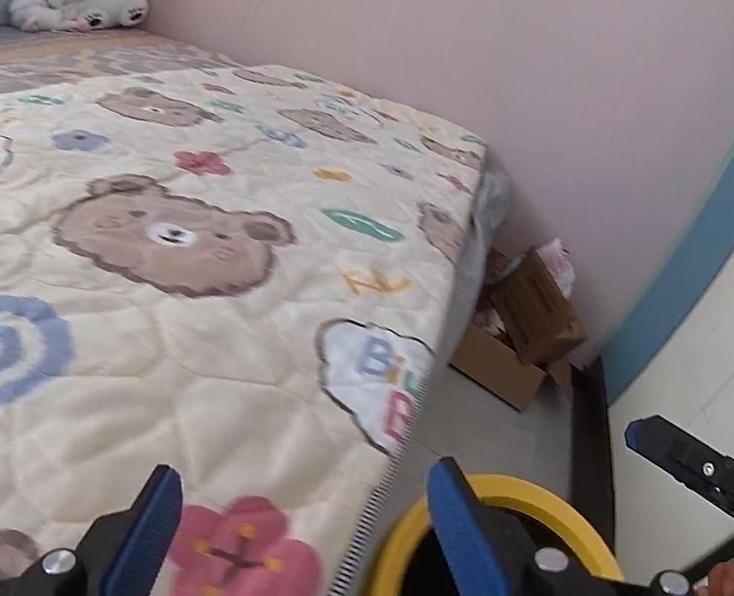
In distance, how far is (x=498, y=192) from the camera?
1211mm

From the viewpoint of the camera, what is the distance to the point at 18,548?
5.42 inches

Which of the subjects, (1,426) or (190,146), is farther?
(190,146)

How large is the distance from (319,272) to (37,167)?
35.5 centimetres

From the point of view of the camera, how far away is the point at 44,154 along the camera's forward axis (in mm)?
443

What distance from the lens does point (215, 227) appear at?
0.442 metres

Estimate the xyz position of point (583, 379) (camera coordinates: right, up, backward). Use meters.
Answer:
(0.869, -0.294, -1.657)

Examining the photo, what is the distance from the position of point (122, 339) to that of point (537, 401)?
4.957 feet

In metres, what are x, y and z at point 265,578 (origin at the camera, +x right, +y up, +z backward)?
(-0.048, -0.142, -0.197)

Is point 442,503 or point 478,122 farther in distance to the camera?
point 478,122

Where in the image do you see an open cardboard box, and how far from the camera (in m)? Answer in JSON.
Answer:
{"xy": [520, 325], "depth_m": 1.437}

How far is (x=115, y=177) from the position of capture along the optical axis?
0.452m

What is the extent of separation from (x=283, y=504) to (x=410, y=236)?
441mm

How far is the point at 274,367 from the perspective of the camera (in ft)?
1.058

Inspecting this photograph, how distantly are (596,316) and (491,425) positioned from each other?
0.672 m

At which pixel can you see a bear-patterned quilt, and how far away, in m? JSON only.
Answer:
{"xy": [170, 325], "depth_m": 0.305}

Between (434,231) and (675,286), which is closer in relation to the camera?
(434,231)

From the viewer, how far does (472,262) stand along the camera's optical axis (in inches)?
28.03

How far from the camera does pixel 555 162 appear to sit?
147.8 centimetres
